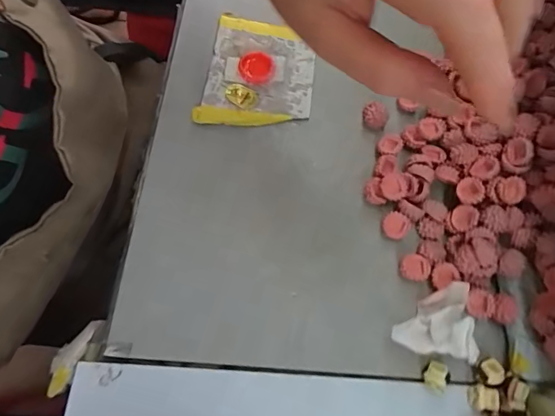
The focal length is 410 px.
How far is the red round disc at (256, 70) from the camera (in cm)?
35.1
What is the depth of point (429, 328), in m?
0.261
